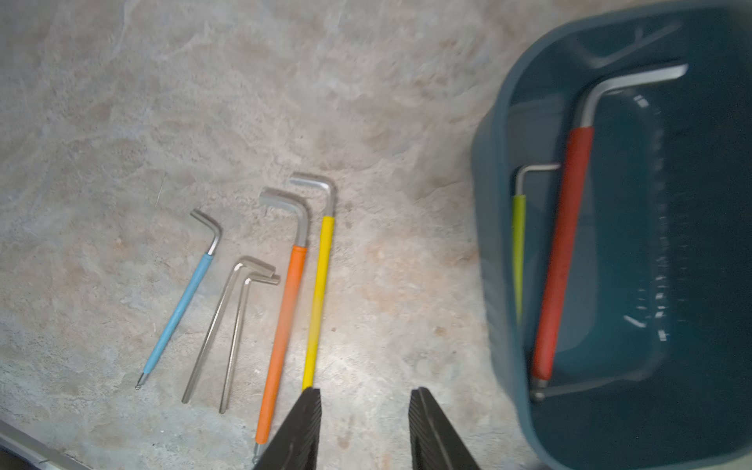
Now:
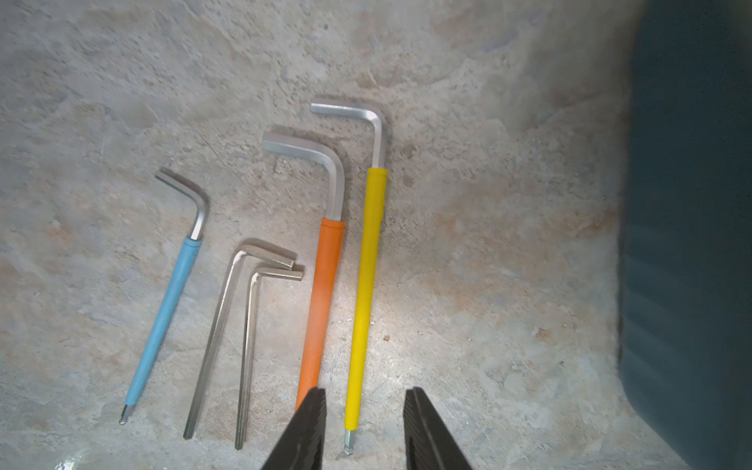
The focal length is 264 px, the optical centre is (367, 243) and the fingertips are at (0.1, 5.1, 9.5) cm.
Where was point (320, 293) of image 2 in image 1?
[289, 295]
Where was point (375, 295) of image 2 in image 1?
[326, 298]
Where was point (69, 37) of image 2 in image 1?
[151, 133]
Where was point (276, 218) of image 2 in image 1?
[264, 244]
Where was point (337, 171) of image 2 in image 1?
[304, 217]
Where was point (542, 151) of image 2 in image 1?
[429, 211]
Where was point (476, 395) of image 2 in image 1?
[396, 375]
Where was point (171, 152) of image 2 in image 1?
[202, 200]
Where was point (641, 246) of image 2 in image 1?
[485, 271]
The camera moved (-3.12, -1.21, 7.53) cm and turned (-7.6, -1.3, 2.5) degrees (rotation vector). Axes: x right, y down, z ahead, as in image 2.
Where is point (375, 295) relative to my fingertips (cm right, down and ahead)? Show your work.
In image 1: (326, 298)
Lens distortion: small
Without the rotation = (326, 298) rotated by (7.6, 1.3, -2.5) degrees = (334, 264)
Parallax in x = 334 - 375 = -41 px
Pixels from centre = 334 - 367 = -33 px
Depth = (focal length · move right - pixels from centre · move ahead) / parallax = (264 · (-3.12) - (-33) · 7.53) / (-41) = (-823.68 - (-248.49)) / (-41) = -575.19 / (-41) = 14.0 cm
Right of the camera ≈ 0.4 cm
Down from the camera ≈ 2.5 cm
From the fingertips = (right, down, depth) - fingertips = (0.4, 2.5, 14.0) - (0.1, 5.1, 9.5) = (0.3, -2.6, 4.5) cm
Between the fingers? no
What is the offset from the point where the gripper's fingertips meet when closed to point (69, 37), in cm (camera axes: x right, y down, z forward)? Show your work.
In image 1: (151, 133)
Lens distortion: small
Without the rotation = (151, 133) rotated by (7.6, 1.3, -2.5) degrees = (142, 102)
Parallax in x = 142 - 69 = 73 px
Pixels from centre = 142 - 367 = -225 px
Depth = (focal length · move right - pixels from centre · move ahead) / parallax = (264 · (-3.12) - (-225) · 7.53) / 73 = (-823.68 - (-1694.25)) / 73 = 870.57 / 73 = 11.9 cm
Right of the camera ≈ -13.4 cm
Down from the camera ≈ -8.8 cm
From the fingertips = (right, down, depth) - fingertips = (-13.4, -8.8, 11.9) - (0.1, 5.1, 9.5) = (-13.5, -13.9, 2.4) cm
Between the fingers? no
